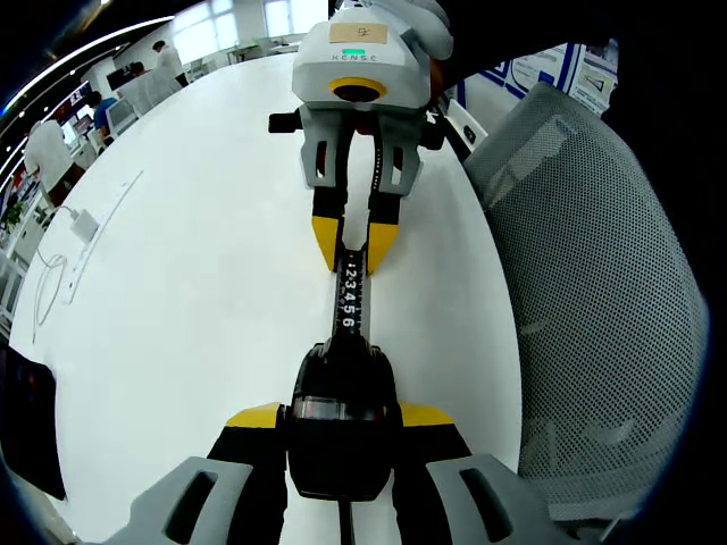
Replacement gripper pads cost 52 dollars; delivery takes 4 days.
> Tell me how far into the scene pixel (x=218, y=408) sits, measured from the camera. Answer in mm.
About 149 mm.
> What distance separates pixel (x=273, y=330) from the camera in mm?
That's 180 mm.
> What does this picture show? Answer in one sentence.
A gripper with yellow-tipped fingers holds a black tape measure over a white table while another similar gripper pulls out the end of its numbered tape, with people in the background.
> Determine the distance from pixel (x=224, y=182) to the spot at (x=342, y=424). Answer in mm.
Roughly 311 mm.
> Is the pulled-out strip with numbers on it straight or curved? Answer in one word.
Straight
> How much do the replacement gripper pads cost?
52 dollars
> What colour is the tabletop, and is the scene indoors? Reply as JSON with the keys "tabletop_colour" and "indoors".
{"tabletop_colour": "white", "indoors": true}
